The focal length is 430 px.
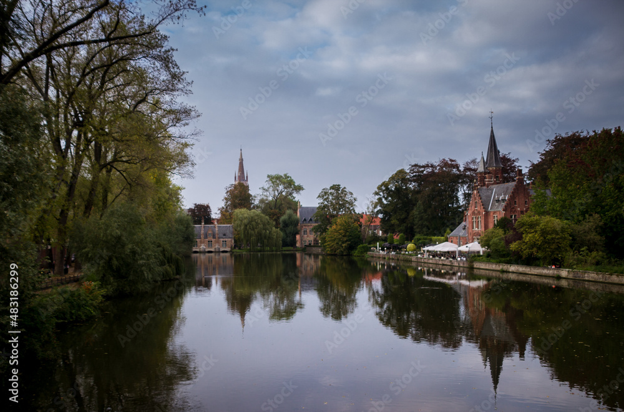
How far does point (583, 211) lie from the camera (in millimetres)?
28359

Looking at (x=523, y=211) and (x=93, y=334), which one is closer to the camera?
(x=93, y=334)

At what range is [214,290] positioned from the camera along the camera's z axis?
2347 centimetres

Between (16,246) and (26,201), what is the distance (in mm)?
988

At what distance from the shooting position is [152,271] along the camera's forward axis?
20.7 m

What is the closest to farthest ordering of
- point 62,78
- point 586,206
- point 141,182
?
point 62,78 < point 141,182 < point 586,206

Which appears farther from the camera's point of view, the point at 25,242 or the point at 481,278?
the point at 481,278

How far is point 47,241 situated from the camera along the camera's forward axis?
19.9 meters

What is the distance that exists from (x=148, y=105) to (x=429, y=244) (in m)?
38.6

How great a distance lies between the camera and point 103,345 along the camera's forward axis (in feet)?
38.8

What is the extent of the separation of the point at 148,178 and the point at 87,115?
19.1ft

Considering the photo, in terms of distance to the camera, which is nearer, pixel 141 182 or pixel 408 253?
pixel 141 182

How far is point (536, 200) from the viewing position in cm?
3450

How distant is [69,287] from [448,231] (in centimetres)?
4404

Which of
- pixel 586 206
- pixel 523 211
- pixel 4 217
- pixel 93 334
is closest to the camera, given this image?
pixel 4 217

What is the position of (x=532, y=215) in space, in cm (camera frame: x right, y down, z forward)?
(1650, 72, 3222)

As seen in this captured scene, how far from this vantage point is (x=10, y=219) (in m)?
8.20

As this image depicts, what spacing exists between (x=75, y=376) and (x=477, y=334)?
10.6 metres

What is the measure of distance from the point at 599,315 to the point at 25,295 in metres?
17.3

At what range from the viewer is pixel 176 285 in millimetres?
25672

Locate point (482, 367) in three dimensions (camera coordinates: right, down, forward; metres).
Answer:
(3.86, 3.66, 9.74)

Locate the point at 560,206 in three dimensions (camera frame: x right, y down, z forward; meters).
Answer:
(17.49, 0.02, 30.38)

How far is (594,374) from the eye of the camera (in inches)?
357
